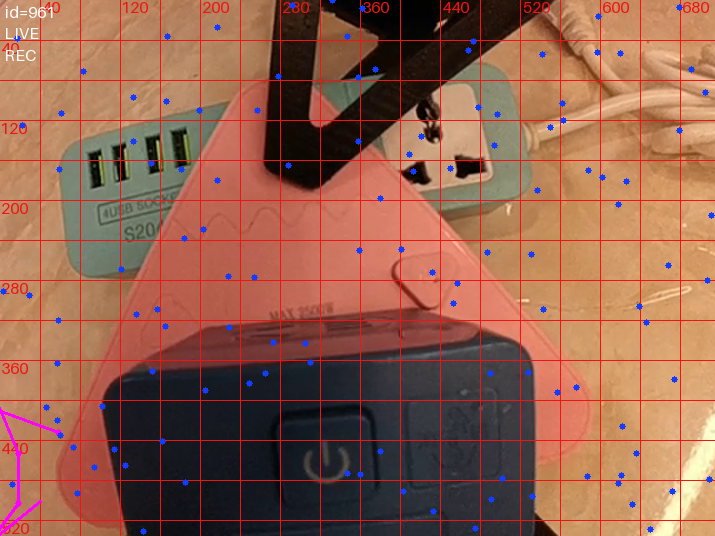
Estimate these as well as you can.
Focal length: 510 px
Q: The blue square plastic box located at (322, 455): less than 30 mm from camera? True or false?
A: false
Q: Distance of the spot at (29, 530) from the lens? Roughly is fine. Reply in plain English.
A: I'd estimate 165 mm.
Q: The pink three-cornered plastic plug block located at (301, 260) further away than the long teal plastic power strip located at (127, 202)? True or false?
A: false
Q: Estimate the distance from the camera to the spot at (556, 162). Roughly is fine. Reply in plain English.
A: About 193 mm.
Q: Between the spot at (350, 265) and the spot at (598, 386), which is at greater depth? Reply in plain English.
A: The spot at (598, 386) is the more distant one.
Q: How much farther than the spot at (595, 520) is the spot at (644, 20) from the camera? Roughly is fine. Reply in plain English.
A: The gap is 78 mm.
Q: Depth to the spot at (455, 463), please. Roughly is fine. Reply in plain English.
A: About 64 mm from the camera.
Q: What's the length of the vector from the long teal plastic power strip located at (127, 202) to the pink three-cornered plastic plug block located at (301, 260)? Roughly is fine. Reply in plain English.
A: Around 69 mm, point to point.
